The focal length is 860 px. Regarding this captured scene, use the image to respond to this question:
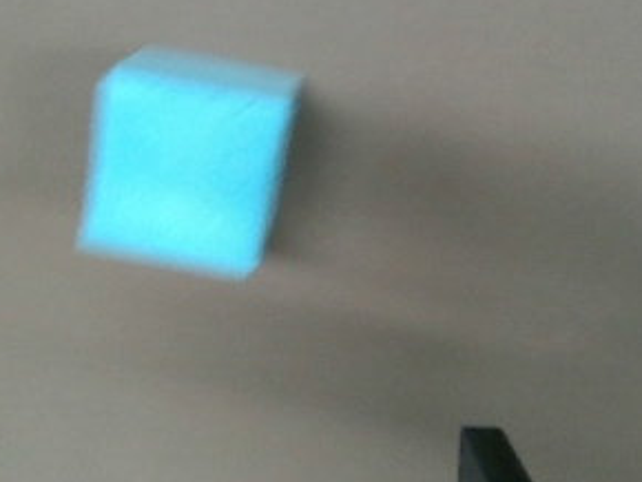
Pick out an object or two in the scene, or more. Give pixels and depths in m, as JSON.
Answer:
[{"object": "block", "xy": [195, 158], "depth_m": 0.283}]

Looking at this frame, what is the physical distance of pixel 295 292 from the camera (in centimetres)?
36.2

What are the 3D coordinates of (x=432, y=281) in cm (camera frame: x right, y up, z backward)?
(4.5, -1.6, -35.6)

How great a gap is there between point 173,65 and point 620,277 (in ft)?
0.640

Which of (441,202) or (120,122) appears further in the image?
(441,202)

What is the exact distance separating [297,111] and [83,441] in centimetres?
18.1

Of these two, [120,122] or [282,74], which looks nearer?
[120,122]

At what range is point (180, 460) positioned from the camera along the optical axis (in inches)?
15.46

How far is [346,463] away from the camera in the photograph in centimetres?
38.6

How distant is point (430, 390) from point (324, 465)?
5.9 centimetres

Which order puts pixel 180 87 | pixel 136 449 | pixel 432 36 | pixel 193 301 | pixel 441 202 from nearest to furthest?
1. pixel 180 87
2. pixel 432 36
3. pixel 441 202
4. pixel 193 301
5. pixel 136 449

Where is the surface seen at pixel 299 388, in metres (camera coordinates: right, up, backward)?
(-0.010, -0.062, -0.377)

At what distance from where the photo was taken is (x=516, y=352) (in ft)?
1.194

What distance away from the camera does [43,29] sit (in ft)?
1.083

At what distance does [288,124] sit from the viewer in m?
0.307

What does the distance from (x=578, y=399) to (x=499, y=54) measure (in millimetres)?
148

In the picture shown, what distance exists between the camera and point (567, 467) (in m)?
0.380

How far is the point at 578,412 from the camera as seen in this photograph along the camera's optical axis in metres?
0.371
